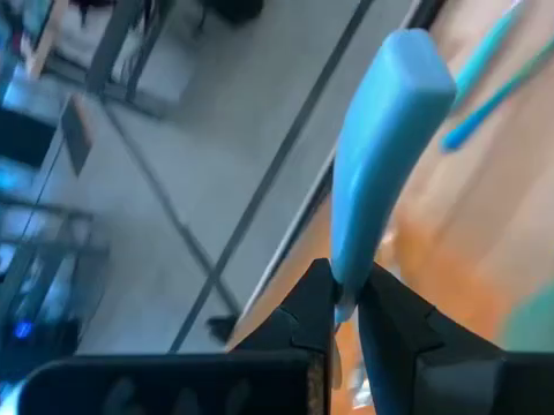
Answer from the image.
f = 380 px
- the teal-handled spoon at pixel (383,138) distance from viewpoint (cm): 6
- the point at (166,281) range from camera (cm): 227
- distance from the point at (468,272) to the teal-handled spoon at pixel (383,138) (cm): 31
